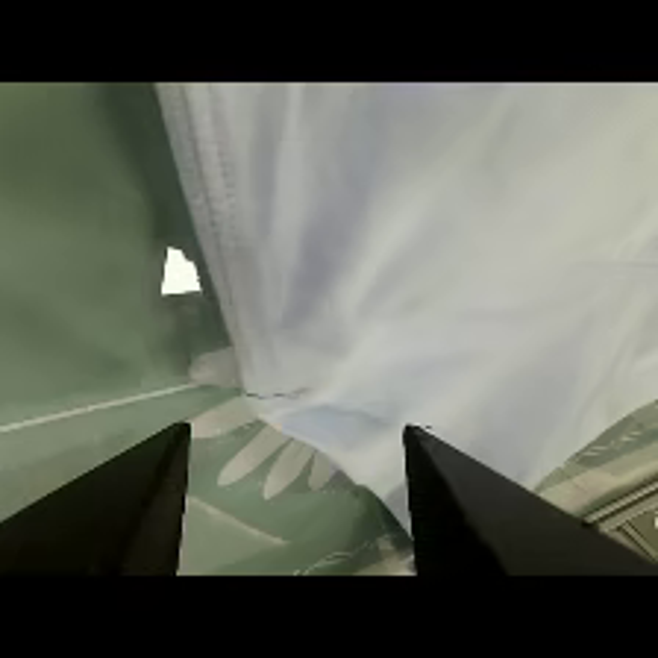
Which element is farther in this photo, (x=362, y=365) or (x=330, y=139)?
(x=362, y=365)

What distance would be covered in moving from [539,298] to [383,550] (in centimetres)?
13.8

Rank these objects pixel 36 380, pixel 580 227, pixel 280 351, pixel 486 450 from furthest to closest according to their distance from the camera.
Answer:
pixel 486 450
pixel 580 227
pixel 280 351
pixel 36 380

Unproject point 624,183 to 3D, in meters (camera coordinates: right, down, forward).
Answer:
(0.108, -0.053, 0.239)

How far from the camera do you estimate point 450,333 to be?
0.239 m

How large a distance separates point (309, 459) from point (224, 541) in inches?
1.64

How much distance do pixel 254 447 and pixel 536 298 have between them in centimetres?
11.6

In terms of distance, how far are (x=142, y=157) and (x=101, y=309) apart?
0.037 meters

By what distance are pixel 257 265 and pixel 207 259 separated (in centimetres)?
1.5

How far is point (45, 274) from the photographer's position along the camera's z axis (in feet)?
0.478

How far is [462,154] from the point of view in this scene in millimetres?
189

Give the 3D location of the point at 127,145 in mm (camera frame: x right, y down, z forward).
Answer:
(-35, -38, 138)

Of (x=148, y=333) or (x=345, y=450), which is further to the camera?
(x=345, y=450)

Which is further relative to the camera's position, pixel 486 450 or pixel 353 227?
pixel 486 450

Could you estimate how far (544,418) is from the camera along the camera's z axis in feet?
1.071

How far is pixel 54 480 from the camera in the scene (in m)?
0.184

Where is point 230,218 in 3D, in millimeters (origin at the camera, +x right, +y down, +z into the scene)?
(-17, -28, 162)

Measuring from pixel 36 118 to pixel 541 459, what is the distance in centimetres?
30.2

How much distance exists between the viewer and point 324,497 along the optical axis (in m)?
0.263

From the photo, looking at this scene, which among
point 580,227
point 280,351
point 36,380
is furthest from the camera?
point 580,227

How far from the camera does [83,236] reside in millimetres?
145

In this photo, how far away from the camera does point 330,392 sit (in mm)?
223

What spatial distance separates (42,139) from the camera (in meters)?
0.129
